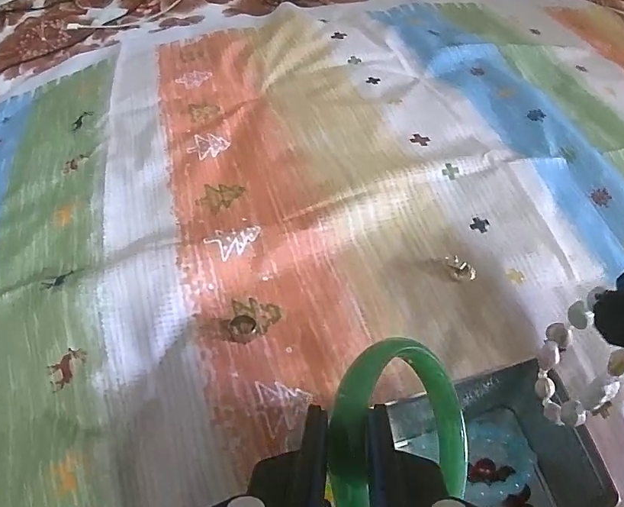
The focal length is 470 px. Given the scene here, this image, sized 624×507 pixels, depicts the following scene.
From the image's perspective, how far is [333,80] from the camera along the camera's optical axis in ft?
1.656

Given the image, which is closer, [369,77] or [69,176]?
[69,176]

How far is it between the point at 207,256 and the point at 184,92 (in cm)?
25.6

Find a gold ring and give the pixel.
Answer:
(239, 326)

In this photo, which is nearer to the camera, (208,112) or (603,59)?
(208,112)

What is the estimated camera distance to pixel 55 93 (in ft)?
1.797

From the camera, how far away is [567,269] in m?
0.330

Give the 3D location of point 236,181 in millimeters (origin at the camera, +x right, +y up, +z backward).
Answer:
(-67, 64, -408)

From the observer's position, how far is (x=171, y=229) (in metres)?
0.375

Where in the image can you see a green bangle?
(447, 407)

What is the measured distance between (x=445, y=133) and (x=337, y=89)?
0.131 m

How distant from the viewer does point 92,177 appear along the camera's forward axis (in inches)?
16.62

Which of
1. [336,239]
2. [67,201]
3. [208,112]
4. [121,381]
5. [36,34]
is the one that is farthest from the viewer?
[36,34]

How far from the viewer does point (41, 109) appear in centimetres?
52.6

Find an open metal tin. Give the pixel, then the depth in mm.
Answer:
[590,454], 182 mm

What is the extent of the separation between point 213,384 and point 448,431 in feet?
0.585

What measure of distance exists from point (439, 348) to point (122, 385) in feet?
0.697

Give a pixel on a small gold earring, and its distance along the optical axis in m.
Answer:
(460, 268), 0.336 m

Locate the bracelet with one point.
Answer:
(554, 405)

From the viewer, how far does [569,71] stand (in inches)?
21.40

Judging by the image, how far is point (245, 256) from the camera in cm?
34.7

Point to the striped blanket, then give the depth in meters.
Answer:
(108,262), 0.350 meters

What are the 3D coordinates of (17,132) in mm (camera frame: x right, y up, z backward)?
(-374, 163, -499)
